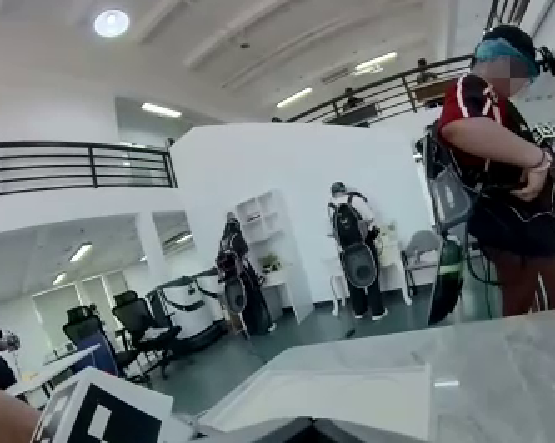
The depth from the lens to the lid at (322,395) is 0.237 m.
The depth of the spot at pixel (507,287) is 0.713 m.
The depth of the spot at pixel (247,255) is 3.645 m.
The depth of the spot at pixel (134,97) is 4.893 m.
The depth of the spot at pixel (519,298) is 0.665 m.
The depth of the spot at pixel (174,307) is 3.424 m.
